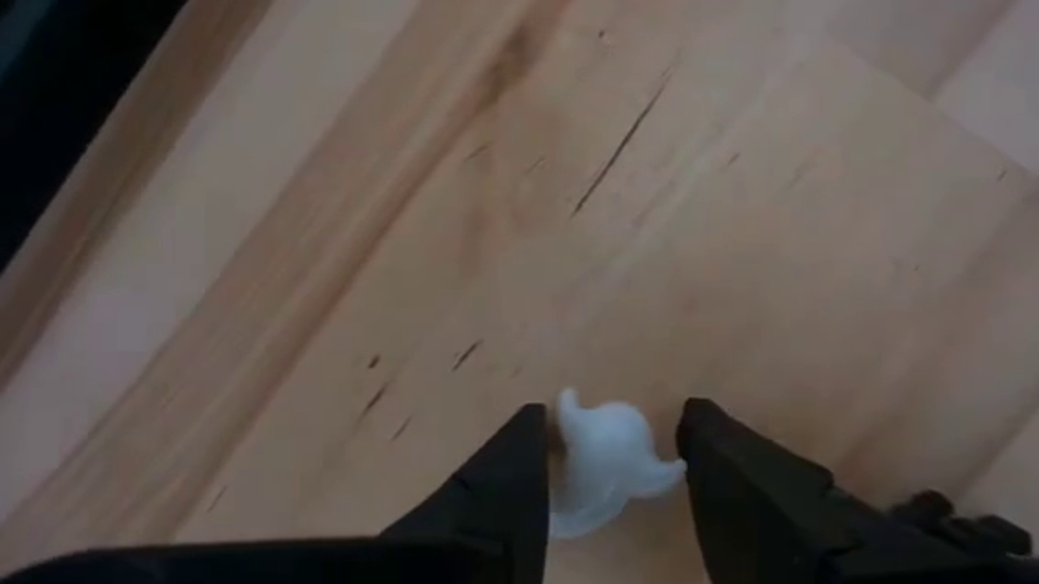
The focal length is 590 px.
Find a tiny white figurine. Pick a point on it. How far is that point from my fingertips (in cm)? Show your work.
Where the fingertips would meet: pixel (644, 438), depth ~ 11.0 cm
Tiny white figurine: pixel (615, 469), depth ~ 10.0 cm
Ahead = object depth - fingertip depth = 10.0 - 11.0 = -1.0 cm
Right of the fingertips ~ -0.6 cm
Down from the fingertips ~ 0.4 cm
Straight-line distance = sqrt(ahead**2 + right**2 + down**2) = sqrt((-1.0)**2 + (-0.6)**2 + 0.4**2) = 1.2 cm
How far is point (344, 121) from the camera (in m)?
0.106
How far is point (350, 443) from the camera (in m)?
0.108
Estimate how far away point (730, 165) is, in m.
0.098
